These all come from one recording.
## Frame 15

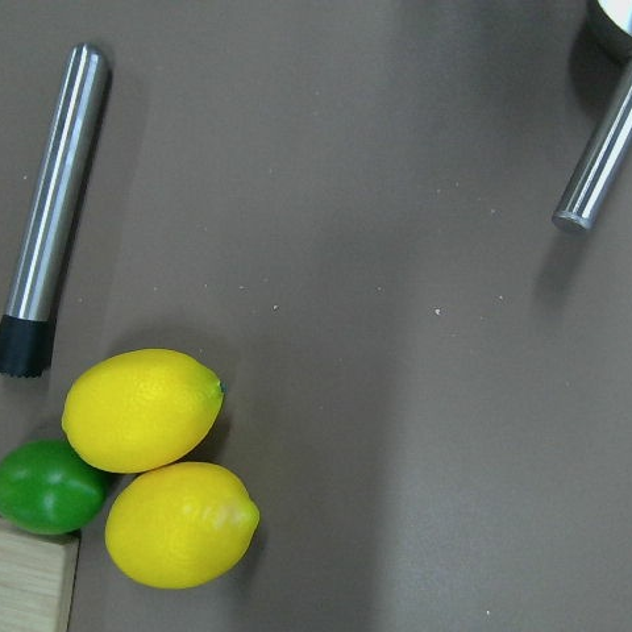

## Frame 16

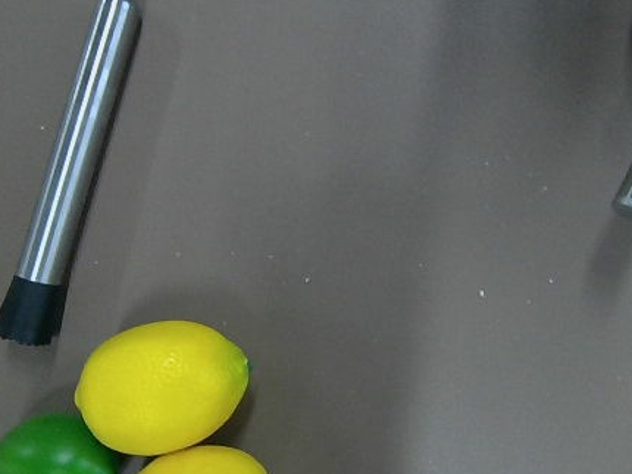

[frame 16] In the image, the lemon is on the left.
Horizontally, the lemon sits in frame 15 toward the left.
